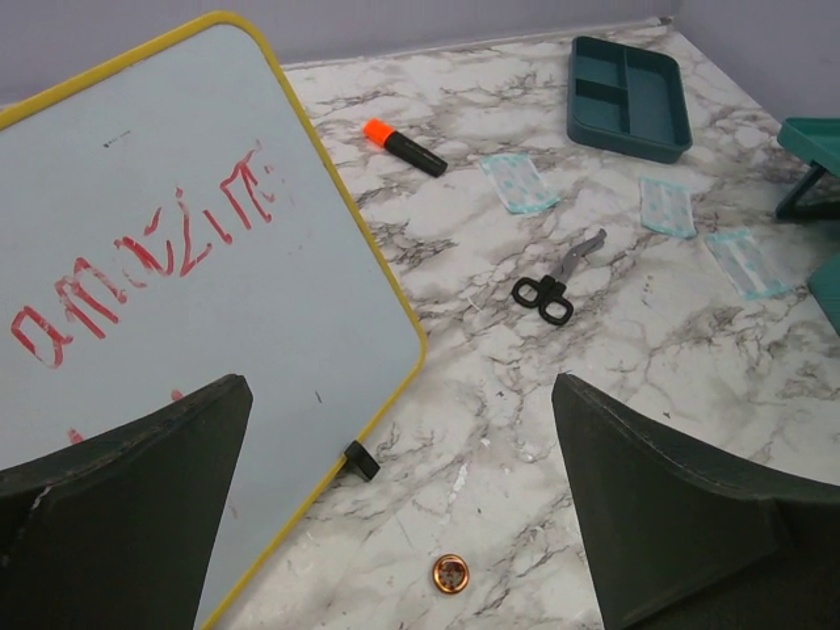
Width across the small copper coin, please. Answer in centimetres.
2.5
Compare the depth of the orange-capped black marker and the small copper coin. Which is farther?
orange-capped black marker
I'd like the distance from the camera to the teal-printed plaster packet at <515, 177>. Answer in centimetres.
59.6
